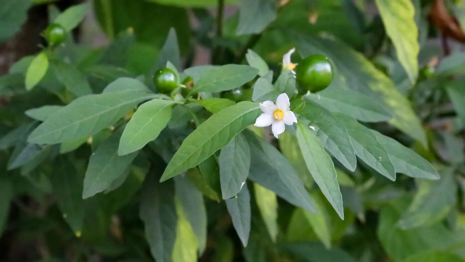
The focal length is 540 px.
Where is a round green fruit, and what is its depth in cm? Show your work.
Pixel: (314, 73)
Opposite edges: (300, 88), (327, 59)
Apparent size = √((327 - 300)² + (88 - 59)²) = 40 px
Actual size ≈ 1.3 cm
Depth = focal length × actual size / apparent size = 540 × 1.3 / 40 = 17.6 cm
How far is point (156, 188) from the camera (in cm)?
23.6
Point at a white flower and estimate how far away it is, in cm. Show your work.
Pixel: (276, 115)
Opposite edges: (259, 127), (289, 102)
Apparent size = √((289 - 259)² + (127 - 102)²) = 39 px
Actual size ≈ 1.2 cm
Depth = focal length × actual size / apparent size = 540 × 1.2 / 39 = 16.6 cm
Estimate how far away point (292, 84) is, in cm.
18.7
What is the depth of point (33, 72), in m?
0.223
